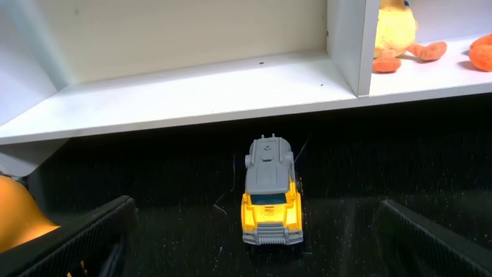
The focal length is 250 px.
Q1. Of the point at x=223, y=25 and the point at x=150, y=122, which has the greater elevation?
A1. point at x=223, y=25

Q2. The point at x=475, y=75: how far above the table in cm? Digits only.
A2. 9.1

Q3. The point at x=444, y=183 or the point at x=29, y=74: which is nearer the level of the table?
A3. point at x=444, y=183

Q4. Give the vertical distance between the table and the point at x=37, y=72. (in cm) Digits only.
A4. 13.5

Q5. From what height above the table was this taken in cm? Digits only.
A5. 23.3

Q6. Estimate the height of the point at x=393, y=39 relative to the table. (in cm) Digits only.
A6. 12.0

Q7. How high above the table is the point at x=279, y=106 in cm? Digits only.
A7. 8.9

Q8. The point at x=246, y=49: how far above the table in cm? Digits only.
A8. 10.7

